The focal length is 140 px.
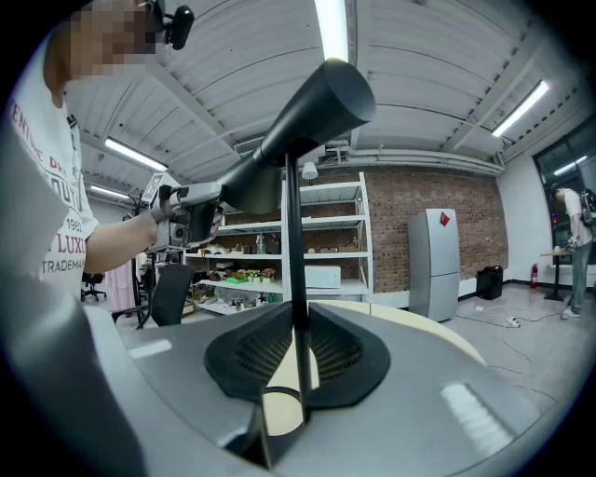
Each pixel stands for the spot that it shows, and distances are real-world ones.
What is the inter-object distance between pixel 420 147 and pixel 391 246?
2.031 meters

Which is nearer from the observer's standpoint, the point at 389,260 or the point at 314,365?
the point at 314,365

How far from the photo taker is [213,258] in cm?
258.4

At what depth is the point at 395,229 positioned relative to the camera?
2.017 meters

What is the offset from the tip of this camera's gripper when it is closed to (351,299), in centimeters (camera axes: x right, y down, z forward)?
(78.4, 94.4, 191.7)

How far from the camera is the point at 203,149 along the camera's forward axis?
6.543 ft

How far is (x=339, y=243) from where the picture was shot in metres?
2.180

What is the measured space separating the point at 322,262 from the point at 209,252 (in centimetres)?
191.0

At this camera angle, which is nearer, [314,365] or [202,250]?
[314,365]

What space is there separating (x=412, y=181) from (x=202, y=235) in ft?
9.681

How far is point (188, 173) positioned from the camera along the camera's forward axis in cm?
264.1

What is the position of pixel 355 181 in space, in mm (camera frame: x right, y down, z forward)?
(921, -949, 2248)

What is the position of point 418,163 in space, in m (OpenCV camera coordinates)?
(2.056, -1.281, 1.882)

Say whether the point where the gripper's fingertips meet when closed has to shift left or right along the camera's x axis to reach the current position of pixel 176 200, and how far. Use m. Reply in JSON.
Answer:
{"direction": "left", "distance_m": 0.222}

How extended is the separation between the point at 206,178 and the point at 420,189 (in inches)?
182.71

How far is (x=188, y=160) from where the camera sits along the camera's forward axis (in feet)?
7.232

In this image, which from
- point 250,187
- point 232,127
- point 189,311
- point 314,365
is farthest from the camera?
point 189,311

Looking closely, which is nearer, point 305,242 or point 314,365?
point 314,365

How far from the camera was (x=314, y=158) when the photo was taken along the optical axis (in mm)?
2133

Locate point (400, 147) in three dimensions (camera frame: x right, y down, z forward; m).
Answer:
(1.853, -1.658, 2.045)

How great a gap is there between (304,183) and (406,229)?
6.247 ft

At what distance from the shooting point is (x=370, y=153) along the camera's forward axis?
5.993 ft

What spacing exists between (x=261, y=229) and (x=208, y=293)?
5.601ft

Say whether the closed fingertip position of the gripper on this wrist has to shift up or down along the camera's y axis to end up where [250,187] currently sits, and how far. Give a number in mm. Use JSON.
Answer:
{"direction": "up", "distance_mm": 134}

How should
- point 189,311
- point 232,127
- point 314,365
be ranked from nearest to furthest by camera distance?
point 314,365, point 232,127, point 189,311

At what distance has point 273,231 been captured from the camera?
7.252 ft

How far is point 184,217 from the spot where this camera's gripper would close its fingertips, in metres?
0.279
